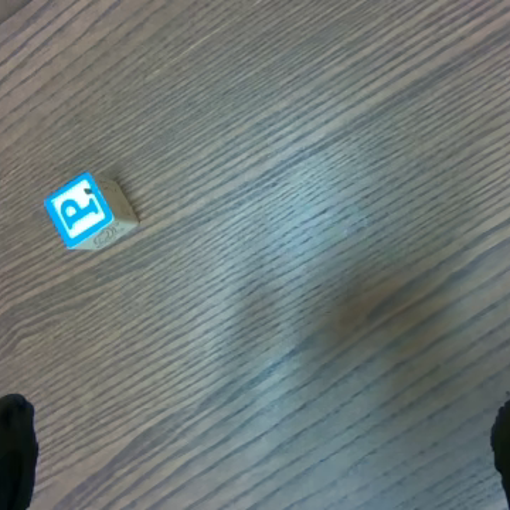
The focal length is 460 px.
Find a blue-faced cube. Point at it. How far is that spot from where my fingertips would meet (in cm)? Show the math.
Where the fingertips would meet: pixel (274, 422), depth ≈ 9.5 cm
Blue-faced cube: pixel (88, 207), depth ≈ 23.3 cm
Forward = object depth − fingertip depth = 23.3 − 9.5 = 13.8 cm
Right of the fingertips ≈ -9.5 cm
Down from the fingertips ≈ -5.8 cm
Distance = √(forward² + right² + down²) = √(13.8² + (-9.5)² + (-5.8)²) = 17.7 cm
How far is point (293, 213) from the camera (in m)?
0.247
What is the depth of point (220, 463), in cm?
25.2
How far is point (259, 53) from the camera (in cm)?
25.1
